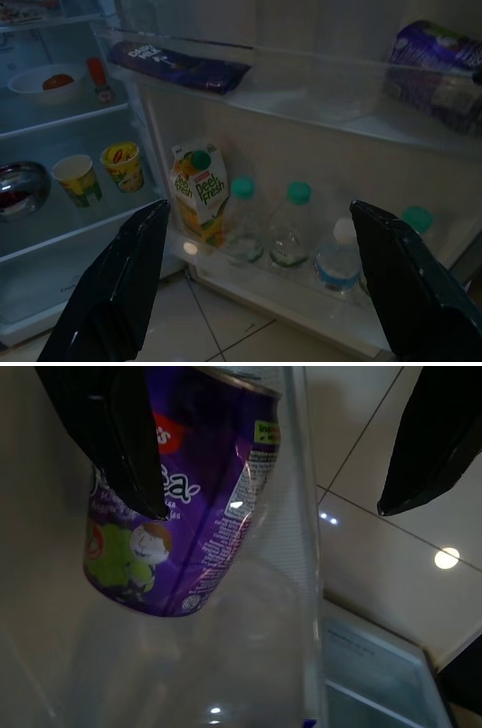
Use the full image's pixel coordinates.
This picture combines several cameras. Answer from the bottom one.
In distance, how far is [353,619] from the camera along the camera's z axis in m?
0.78

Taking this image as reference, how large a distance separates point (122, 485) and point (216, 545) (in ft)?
0.16

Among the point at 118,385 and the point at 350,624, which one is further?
the point at 350,624

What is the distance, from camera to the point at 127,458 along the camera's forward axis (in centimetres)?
7.9

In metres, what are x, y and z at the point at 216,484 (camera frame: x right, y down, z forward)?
(-0.008, -0.021, 0.118)

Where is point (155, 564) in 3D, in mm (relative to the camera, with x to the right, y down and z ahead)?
(-31, 6, 128)

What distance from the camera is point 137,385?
0.08 meters

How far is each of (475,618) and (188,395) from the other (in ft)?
2.95

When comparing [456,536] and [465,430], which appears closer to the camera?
[465,430]

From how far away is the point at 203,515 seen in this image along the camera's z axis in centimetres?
12.1

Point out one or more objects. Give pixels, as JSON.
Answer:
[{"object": "clear door shelf", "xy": [299, 520]}]

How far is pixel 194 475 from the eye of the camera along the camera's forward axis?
0.382 ft

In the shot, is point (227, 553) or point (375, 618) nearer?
point (227, 553)

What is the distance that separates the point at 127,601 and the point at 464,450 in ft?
0.39

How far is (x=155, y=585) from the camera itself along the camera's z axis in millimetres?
130

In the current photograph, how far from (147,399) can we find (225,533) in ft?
0.17

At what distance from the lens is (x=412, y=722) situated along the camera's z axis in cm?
63.1

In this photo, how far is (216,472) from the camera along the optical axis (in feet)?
0.38
